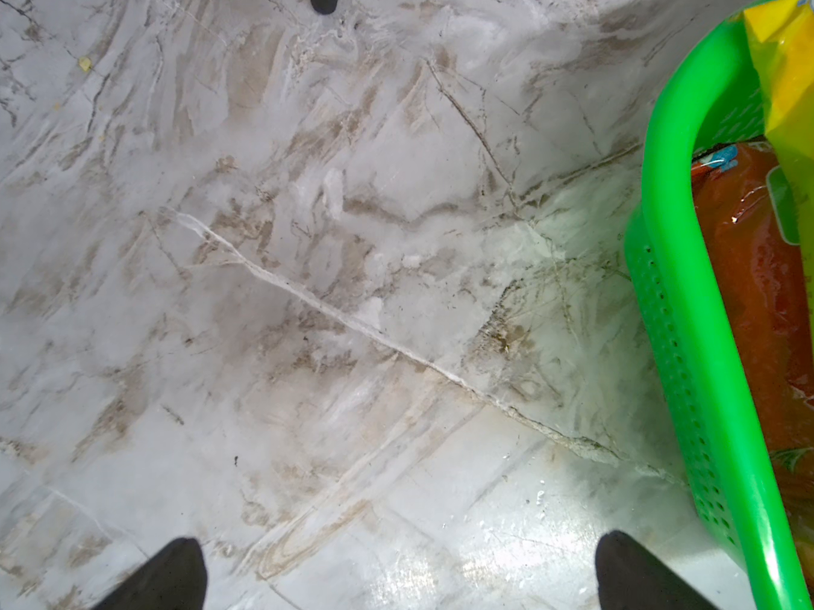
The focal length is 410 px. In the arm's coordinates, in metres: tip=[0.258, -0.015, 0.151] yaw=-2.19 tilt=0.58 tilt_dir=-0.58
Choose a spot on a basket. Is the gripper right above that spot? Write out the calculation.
Basket: pixel (708, 108)
Spot straight below the gripper: (405, 447)
Gap right in the picture ~ 0.114 m
Gap up in the picture ~ 0.131 m
Picture right, in the arm's axes = (cos(yaw), sin(yaw)) = (cos(-2.19), sin(-2.19)) = (-0.580, -0.814)
Picture up, in the arm's axes = (-sin(yaw), cos(yaw)) = (0.814, -0.580)
Move = gap right * picture right + gap up * picture up = 0.114 * (-0.580, -0.814) + 0.131 * (0.814, -0.580) = (0.041, -0.169) m
Target = tip + move = (0.258, -0.015) + (0.041, -0.169) = (0.299, -0.184) m
Length of the move = sqrt(0.041**2 + (-0.169)**2) = 0.174 m
Lined up (within 0.02 m)? 0.174 >= 0.02, so no
